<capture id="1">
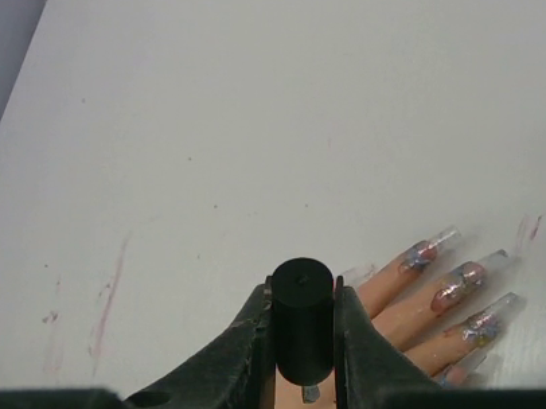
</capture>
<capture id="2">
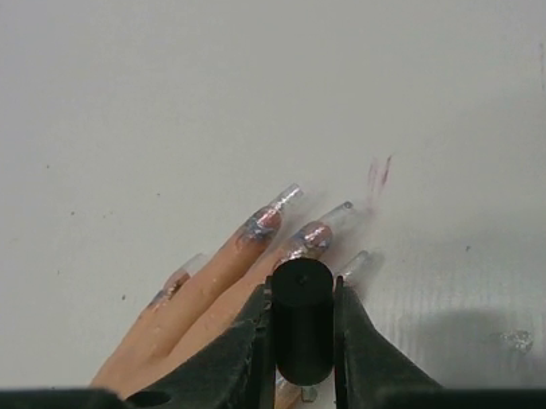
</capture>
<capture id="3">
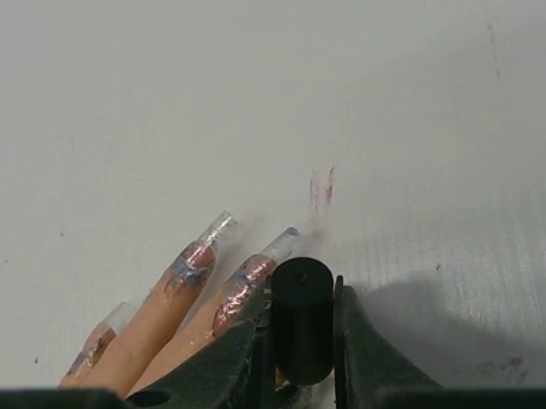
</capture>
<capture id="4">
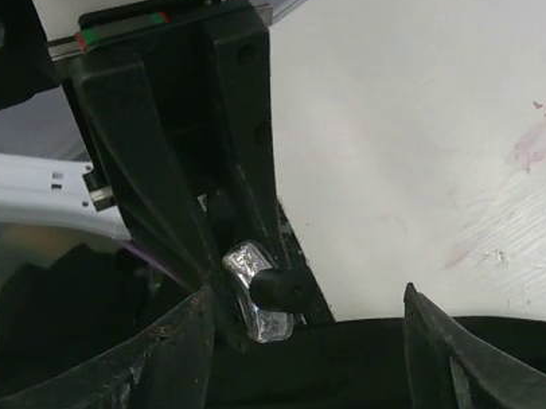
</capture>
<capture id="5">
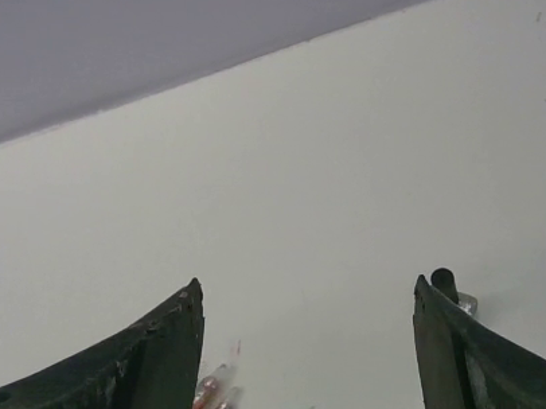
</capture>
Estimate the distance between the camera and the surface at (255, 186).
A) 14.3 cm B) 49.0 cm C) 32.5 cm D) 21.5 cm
B

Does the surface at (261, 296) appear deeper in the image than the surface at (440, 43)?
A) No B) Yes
A

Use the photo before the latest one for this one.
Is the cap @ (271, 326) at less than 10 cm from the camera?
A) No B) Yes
A

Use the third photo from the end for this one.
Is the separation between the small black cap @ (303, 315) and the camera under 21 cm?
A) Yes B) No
A

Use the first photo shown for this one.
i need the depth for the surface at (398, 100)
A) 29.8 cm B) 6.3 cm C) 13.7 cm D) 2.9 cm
A

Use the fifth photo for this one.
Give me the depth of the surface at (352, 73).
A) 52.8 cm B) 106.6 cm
A

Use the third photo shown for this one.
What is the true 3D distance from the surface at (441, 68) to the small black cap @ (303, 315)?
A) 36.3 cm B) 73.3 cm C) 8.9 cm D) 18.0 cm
C

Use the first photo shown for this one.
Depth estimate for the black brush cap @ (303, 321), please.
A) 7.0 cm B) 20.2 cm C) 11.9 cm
C

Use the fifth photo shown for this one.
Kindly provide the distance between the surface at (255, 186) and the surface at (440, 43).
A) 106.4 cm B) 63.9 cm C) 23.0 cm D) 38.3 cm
C

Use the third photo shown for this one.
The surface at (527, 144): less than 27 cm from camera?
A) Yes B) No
A

